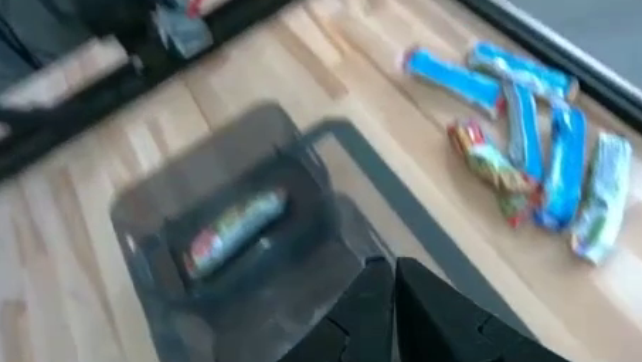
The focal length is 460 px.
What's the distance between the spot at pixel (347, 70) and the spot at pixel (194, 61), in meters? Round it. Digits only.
0.23
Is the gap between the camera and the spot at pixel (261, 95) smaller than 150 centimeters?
yes
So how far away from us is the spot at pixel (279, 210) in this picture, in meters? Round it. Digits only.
0.49
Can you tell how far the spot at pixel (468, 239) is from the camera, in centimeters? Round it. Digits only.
42
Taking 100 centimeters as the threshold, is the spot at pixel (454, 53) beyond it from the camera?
no
